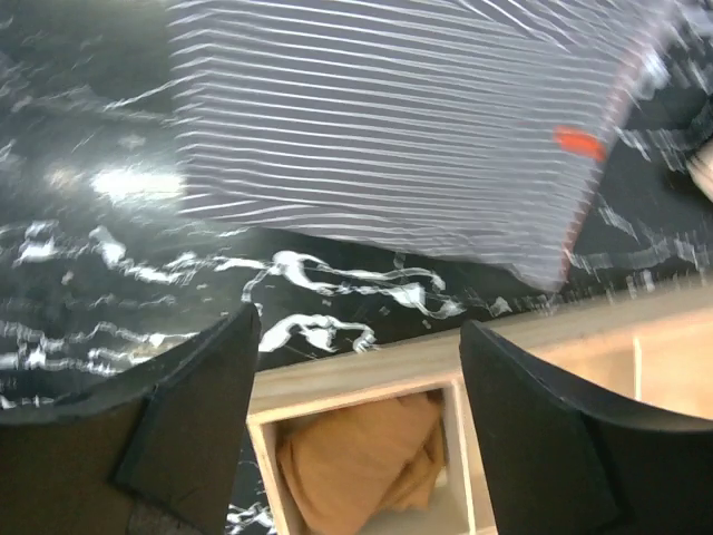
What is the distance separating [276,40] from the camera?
230 millimetres

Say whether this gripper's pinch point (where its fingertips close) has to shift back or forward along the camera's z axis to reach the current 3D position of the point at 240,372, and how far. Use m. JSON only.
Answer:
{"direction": "back", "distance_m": 0.021}

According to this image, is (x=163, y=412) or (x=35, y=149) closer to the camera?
(x=163, y=412)

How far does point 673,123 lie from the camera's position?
27.0 cm

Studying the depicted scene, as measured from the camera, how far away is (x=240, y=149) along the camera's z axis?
24.1cm

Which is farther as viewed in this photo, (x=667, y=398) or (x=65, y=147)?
(x=667, y=398)

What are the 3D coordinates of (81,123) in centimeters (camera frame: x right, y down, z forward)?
(-14.7, -7.9, 22.7)

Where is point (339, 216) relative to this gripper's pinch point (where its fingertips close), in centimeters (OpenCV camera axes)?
(-1.1, -5.2, 10.8)

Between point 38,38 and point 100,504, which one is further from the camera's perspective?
point 38,38

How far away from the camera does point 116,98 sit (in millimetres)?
227

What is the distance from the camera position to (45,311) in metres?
0.248

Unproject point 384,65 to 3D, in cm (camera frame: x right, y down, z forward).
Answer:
(1.3, -11.4, 23.9)

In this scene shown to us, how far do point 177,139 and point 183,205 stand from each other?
1.40 inches

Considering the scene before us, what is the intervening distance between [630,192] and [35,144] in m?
0.348

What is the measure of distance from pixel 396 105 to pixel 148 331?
19.6cm

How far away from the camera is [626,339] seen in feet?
0.812

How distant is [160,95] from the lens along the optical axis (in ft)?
0.752

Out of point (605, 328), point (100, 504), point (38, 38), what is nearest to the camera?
point (100, 504)

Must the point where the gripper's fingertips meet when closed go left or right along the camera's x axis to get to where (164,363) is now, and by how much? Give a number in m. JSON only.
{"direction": "left", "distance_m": 0.044}

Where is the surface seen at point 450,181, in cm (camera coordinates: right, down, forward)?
(5.4, -5.4, 26.0)

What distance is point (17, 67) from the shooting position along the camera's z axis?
0.218 m

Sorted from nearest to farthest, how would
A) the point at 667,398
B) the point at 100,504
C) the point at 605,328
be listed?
the point at 100,504 < the point at 605,328 < the point at 667,398

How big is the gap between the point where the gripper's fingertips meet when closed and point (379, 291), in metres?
0.123

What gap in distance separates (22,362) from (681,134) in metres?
0.425

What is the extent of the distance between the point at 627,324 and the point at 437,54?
19.2 centimetres

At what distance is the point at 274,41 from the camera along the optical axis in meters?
0.230

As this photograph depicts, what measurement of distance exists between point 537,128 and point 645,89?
0.072 meters
